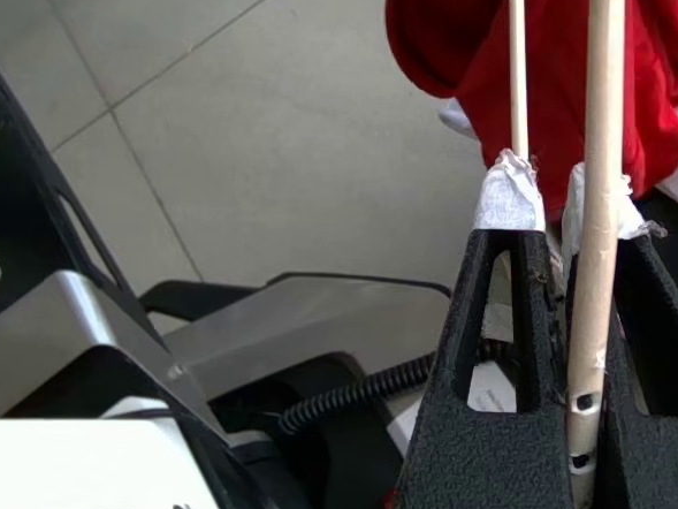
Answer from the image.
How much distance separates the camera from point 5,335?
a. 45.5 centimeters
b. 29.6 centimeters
a
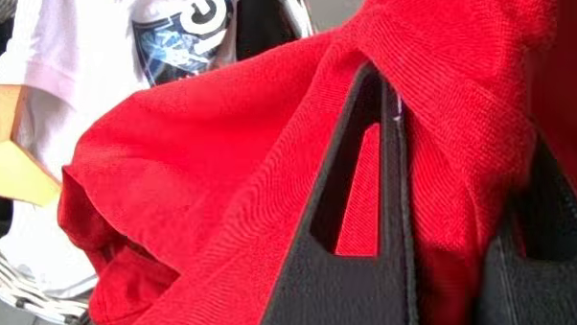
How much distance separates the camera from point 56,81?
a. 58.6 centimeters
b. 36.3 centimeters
a
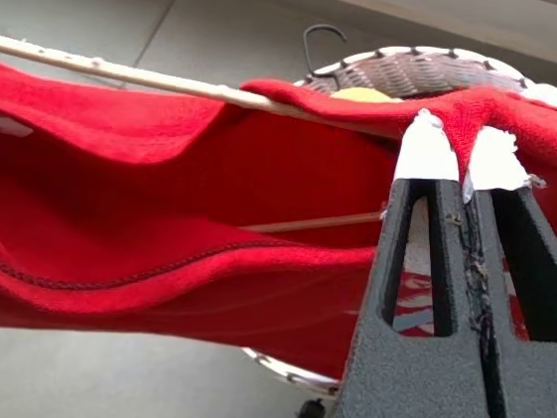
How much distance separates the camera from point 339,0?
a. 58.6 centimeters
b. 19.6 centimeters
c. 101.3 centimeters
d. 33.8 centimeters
c
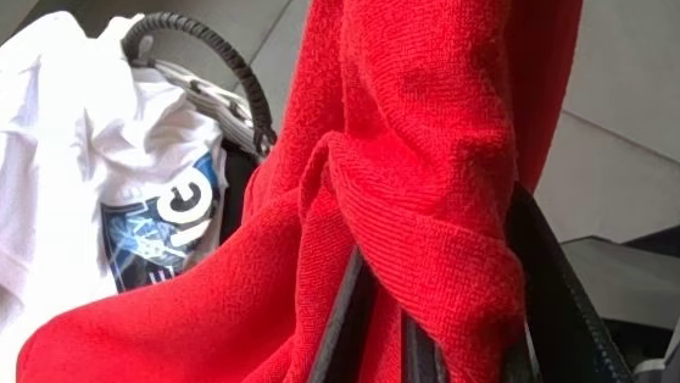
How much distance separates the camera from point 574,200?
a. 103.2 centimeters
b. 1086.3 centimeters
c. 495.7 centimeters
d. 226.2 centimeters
a
